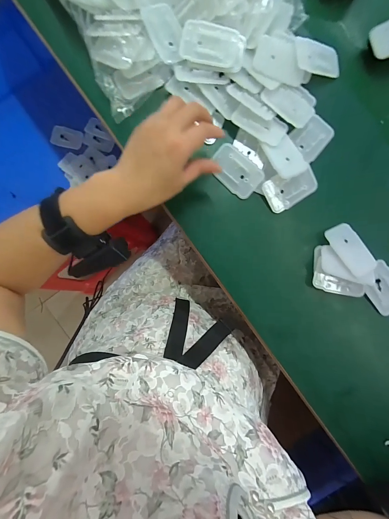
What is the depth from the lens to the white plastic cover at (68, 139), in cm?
58.5
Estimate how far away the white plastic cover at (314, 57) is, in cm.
32.7
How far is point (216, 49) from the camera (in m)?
0.306
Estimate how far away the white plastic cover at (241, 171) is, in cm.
33.0
